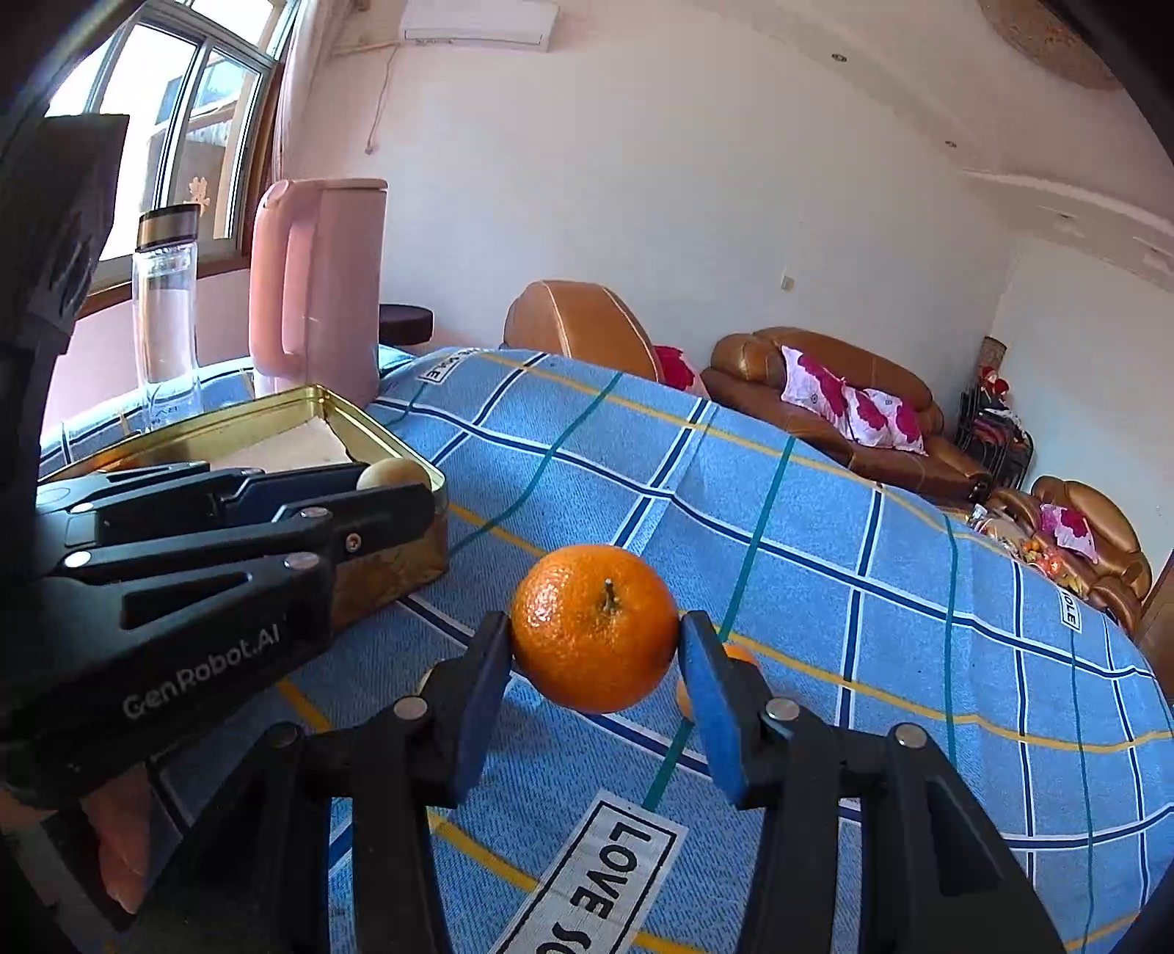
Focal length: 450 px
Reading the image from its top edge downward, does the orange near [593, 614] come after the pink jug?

Yes.

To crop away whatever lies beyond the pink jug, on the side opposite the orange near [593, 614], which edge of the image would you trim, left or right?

Left.

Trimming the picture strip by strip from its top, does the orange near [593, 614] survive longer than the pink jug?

Yes.

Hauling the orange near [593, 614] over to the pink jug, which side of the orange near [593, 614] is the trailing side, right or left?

Right.

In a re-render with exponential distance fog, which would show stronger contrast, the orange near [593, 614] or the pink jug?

The orange.

